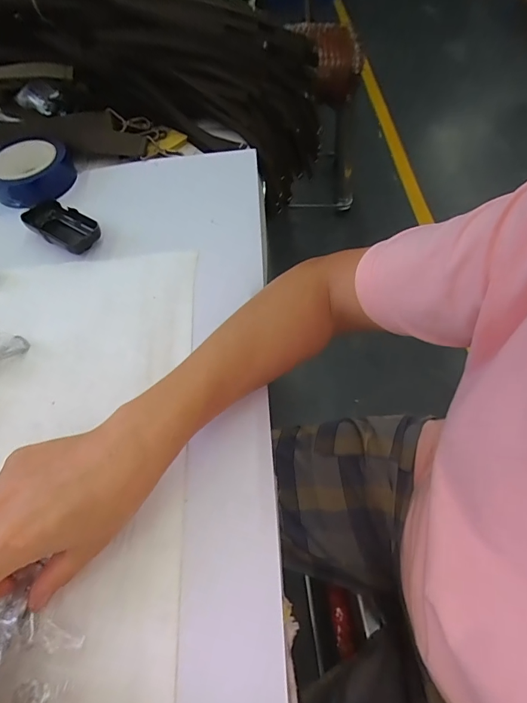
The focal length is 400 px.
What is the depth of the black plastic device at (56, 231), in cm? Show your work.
Opposite edges: (24, 212), (93, 245)
Actual size ≈ 9.9 cm
Size in pixels = √((93 − 24)² + (245 − 212)²) = 76 px
Depth = focal length × actual size / size in pixels = 400 × 9.9 / 76 = 52.1 cm
